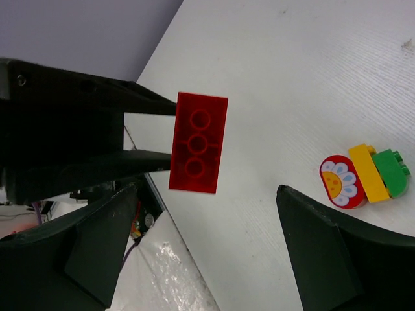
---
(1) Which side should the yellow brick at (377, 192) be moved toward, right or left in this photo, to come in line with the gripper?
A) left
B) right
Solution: A
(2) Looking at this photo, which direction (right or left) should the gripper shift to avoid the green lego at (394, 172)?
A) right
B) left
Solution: B
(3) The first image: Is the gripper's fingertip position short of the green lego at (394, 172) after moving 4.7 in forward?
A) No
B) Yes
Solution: A
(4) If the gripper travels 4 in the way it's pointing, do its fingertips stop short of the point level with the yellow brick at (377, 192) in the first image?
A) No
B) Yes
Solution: A
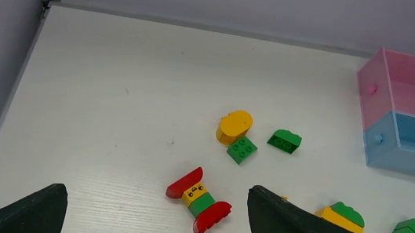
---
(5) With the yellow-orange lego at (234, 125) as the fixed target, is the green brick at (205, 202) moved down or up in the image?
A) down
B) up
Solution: B
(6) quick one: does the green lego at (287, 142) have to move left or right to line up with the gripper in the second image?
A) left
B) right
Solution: A
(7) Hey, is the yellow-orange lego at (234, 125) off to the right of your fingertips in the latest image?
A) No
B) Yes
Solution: B
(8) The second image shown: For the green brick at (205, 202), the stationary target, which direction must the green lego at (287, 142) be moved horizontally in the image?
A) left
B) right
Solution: A
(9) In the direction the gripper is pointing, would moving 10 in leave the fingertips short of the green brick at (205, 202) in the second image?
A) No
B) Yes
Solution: A
